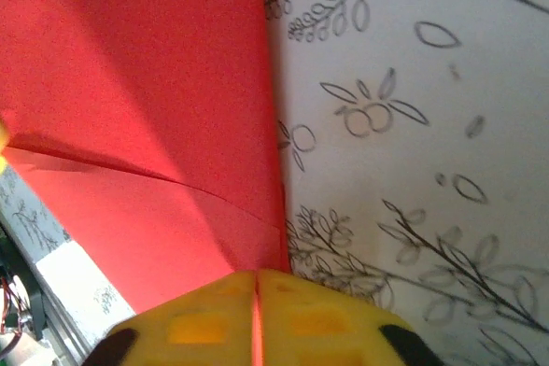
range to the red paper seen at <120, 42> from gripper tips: 7.4 cm.
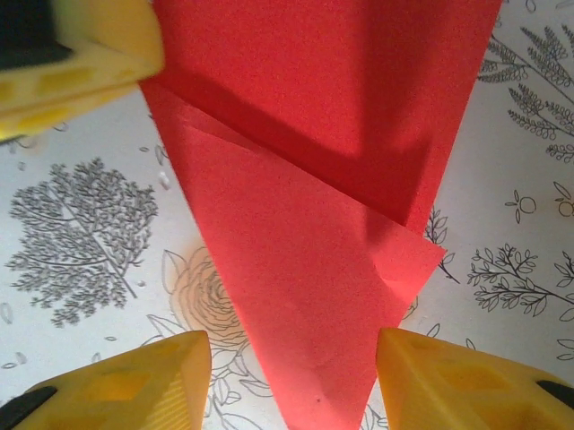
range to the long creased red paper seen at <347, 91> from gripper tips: 8.2 cm.
